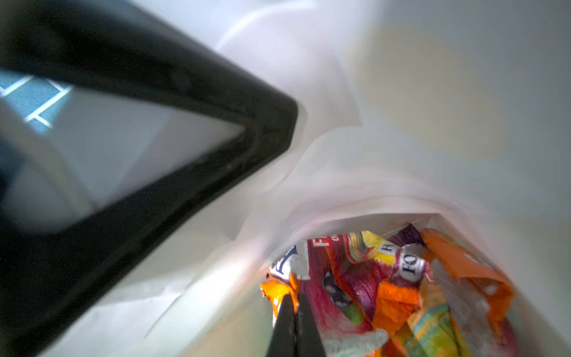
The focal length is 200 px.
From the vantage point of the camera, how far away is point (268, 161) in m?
0.063

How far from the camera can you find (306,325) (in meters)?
0.070

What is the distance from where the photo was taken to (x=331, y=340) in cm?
9.2

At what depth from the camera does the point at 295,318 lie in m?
0.075

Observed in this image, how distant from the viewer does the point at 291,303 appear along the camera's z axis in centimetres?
8.3

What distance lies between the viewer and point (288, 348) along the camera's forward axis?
6.2 cm
